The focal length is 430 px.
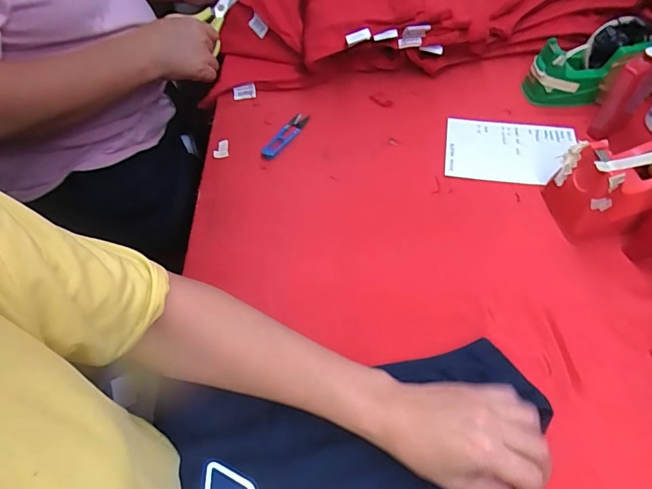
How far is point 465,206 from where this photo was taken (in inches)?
20.43

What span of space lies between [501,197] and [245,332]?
0.36 metres

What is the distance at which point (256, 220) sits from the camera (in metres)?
0.53

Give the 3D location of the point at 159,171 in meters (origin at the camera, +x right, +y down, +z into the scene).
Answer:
(-0.270, -0.117, 0.693)

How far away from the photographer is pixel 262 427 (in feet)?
1.26

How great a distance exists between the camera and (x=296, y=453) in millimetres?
372

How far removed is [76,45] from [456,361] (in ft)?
1.95

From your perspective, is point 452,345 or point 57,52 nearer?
point 452,345

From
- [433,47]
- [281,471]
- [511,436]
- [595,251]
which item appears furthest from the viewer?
[433,47]

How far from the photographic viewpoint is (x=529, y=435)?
0.31 meters

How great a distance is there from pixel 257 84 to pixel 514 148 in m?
0.38

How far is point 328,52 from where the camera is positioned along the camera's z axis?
621 mm

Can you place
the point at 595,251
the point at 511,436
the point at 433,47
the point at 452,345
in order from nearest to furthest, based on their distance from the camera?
the point at 511,436 < the point at 452,345 < the point at 595,251 < the point at 433,47

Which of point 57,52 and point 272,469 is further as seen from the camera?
point 57,52

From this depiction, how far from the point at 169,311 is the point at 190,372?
0.183ft

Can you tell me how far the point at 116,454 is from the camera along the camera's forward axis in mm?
233

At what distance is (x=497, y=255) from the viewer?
471 millimetres

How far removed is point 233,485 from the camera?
0.36m

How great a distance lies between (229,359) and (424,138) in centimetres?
40.8

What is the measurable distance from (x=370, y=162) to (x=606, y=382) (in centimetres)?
35.8

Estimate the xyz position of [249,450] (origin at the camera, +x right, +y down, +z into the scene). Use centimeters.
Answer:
(-6.8, 18.3, 37.5)

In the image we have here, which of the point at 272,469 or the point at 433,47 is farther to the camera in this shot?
the point at 433,47

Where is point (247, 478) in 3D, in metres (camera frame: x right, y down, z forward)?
(-0.068, 0.203, 0.365)
